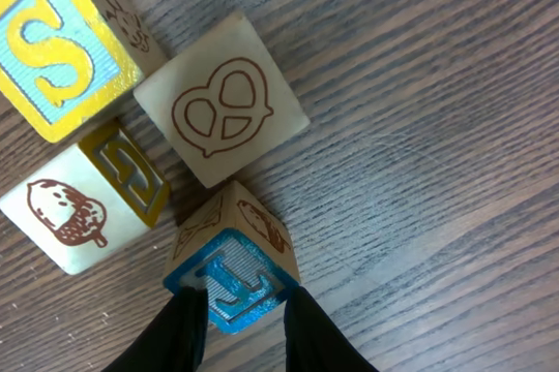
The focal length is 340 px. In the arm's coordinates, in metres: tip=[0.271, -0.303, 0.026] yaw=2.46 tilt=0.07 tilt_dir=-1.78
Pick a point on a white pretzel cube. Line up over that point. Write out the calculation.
White pretzel cube: at (224, 114)
Going straight down, the gripper lands at: (231, 301)
Offset right in the image ≈ -0.002 m
Offset up in the image ≈ 0.054 m
Image right, in the arm's axes = (cos(yaw), sin(yaw)) = (cos(2.46), sin(2.46)) = (-0.777, 0.630)
Image up, in the arm's axes = (-sin(yaw), cos(yaw)) = (-0.630, -0.777)
Move = offset right * image right + offset up * image up = -0.002 * (-0.777, 0.630) + 0.054 * (-0.630, -0.777) = (-0.032, -0.043) m
Goal = tip + move = (0.271, -0.303) + (-0.032, -0.043) = (0.239, -0.346) m
Length of the move = sqrt((-0.032)^2 + (-0.043)^2) = 0.054 m
Already lined up (within 0.02 m)? 0.054 >= 0.02, so no
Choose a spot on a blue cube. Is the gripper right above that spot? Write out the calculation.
Blue cube: at (233, 274)
Going straight down, the gripper lands at: (231, 301)
Offset right in the image ≈ 0.001 m
Offset up in the image ≈ 0.010 m
Image right, in the arm's axes = (cos(yaw), sin(yaw)) = (cos(2.46), sin(2.46)) = (-0.777, 0.630)
Image up, in the arm's axes = (-sin(yaw), cos(yaw)) = (-0.630, -0.777)
Move = offset right * image right + offset up * image up = 0.001 * (-0.777, 0.630) + 0.010 * (-0.630, -0.777) = (-0.007, -0.007) m
Goal = tip + move = (0.271, -0.303) + (-0.007, -0.007) = (0.264, -0.310) m
Length of the move = sqrt((-0.007)^2 + (-0.007)^2) = 0.010 m
Lined up (within 0.02 m)? 0.010 < 0.02, so yes
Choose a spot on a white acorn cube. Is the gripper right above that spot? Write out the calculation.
White acorn cube: at (66, 211)
Going straight down, the gripper lands at: (231, 301)
Offset right in the image ≈ -0.043 m
Offset up in the image ≈ 0.027 m
Image right, in the arm's axes = (cos(yaw), sin(yaw)) = (cos(2.46), sin(2.46)) = (-0.777, 0.630)
Image up, in the arm's axes = (-sin(yaw), cos(yaw)) = (-0.630, -0.777)
Move = offset right * image right + offset up * image up = -0.043 * (-0.777, 0.630) + 0.027 * (-0.630, -0.777) = (0.016, -0.048) m
Goal = tip + move = (0.271, -0.303) + (0.016, -0.048) = (0.287, -0.351) m
Length of the move = sqrt(0.016^2 + (-0.048)^2) = 0.051 m
Lined up (within 0.02 m)? 0.051 >= 0.02, so no
